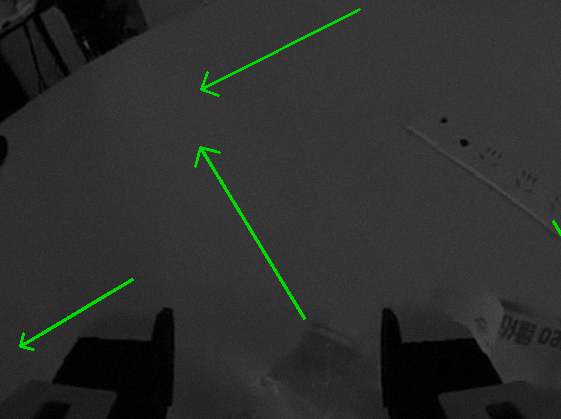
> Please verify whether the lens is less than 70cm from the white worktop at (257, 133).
yes
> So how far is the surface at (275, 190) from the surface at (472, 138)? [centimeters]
around 24.6cm
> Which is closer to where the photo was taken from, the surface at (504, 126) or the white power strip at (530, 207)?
the white power strip at (530, 207)
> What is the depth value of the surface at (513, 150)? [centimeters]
around 35.5cm
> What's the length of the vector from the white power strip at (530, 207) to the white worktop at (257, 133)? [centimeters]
around 33.9cm
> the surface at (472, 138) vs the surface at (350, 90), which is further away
the surface at (350, 90)
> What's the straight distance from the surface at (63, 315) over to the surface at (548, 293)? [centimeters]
around 45.6cm
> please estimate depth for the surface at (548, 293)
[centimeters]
around 24.0cm
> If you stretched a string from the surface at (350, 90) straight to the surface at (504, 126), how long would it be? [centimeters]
around 22.6cm
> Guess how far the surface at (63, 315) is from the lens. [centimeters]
around 29.8cm
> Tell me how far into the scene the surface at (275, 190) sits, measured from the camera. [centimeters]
around 37.5cm
